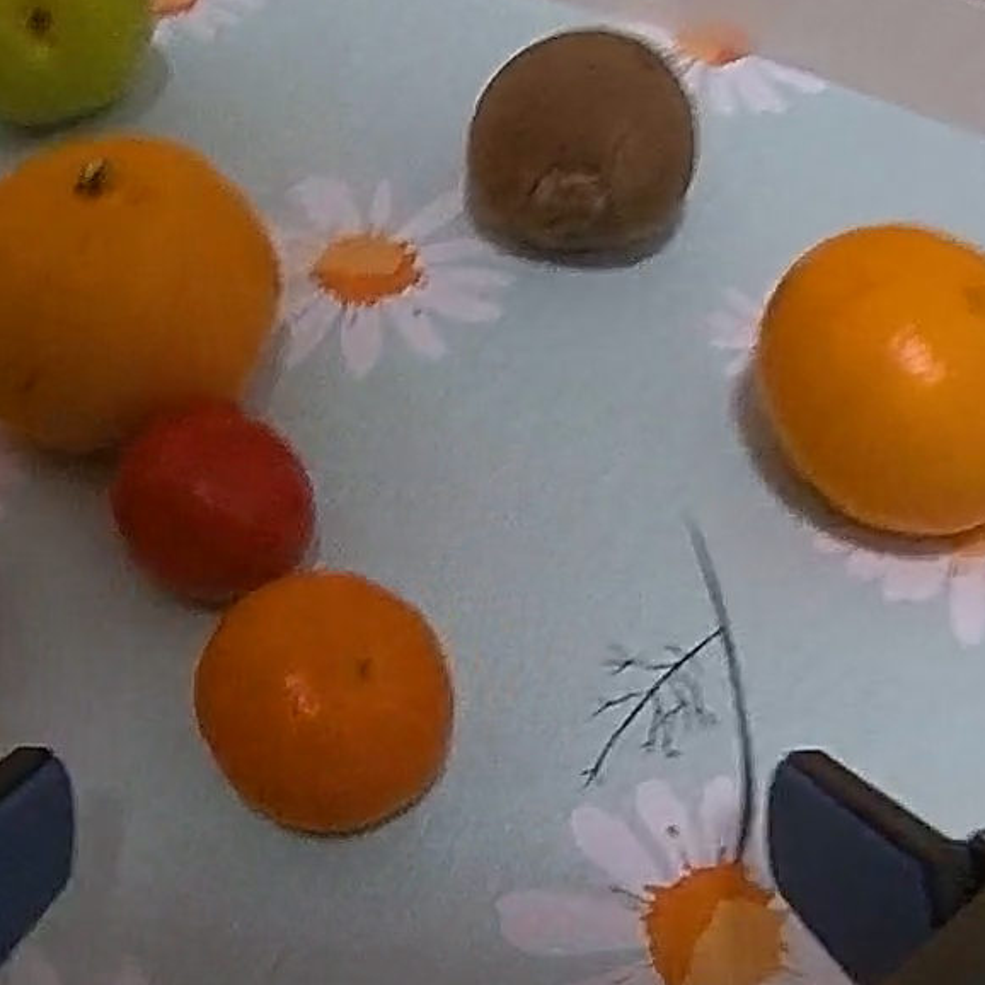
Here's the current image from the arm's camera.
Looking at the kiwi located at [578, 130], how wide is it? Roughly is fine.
Around 2 in

